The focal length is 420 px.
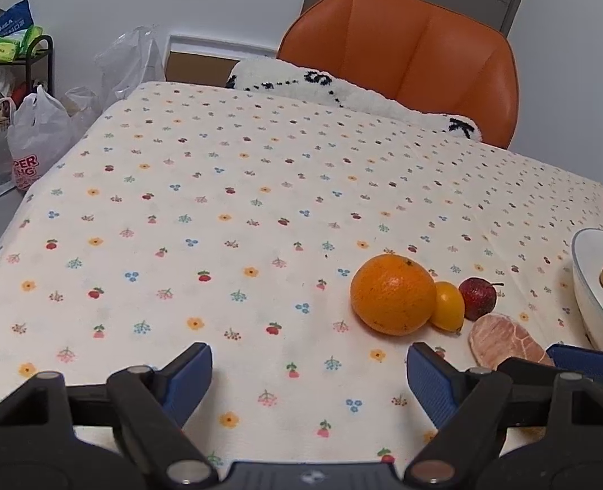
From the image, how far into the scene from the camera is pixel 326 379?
0.594ft

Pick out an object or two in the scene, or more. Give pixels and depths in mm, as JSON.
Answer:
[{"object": "plate", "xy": [589, 319], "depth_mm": 226}, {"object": "orange chair", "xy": [404, 56], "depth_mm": 770}]

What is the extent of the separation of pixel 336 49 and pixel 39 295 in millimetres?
747

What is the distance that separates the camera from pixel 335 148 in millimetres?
375

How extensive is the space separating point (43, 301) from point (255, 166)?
0.190 m

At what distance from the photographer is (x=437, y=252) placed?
0.282 meters

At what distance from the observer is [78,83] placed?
1.504 meters

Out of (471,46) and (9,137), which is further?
(9,137)

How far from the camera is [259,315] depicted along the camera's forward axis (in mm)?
201

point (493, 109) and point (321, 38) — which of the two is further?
point (321, 38)

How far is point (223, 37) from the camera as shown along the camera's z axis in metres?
1.490

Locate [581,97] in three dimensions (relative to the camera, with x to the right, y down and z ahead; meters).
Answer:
(0.956, -0.512, 1.127)

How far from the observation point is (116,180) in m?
0.260

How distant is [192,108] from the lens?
0.380m

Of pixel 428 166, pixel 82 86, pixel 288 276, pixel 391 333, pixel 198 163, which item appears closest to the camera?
pixel 391 333

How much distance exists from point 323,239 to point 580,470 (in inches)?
8.66

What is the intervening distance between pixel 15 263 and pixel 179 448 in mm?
179

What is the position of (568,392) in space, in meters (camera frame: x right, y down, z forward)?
(0.062, 0.034, 0.077)
